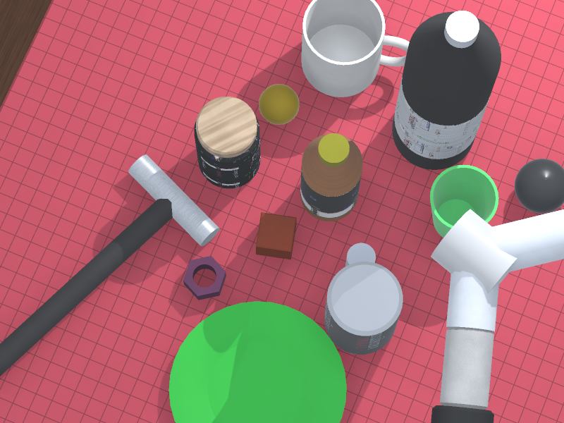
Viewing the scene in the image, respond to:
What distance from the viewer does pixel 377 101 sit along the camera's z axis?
194.6 cm

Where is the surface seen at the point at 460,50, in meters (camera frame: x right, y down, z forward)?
(0.161, -0.145, 1.653)

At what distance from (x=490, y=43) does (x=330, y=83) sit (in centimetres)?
26.0

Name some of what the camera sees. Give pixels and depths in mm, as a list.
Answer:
- mug (345, 42): 1958 mm
- cup (462, 196): 1905 mm

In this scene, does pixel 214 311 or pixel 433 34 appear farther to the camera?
pixel 214 311

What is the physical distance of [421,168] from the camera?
1.927 m

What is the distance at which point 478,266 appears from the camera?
1.682 meters

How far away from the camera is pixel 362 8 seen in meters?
1.901

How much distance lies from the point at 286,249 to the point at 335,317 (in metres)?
0.121

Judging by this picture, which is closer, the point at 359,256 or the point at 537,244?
the point at 537,244

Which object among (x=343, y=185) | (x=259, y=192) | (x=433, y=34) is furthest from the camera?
(x=259, y=192)

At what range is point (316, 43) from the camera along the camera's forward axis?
77.08 inches

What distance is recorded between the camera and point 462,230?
168.7 centimetres

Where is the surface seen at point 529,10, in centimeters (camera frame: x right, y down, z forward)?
(26.7, -21.6, 197.2)

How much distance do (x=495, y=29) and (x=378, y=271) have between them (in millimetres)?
339

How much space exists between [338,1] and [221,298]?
331mm

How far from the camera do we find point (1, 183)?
1.921 meters

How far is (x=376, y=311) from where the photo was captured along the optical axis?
1776 millimetres
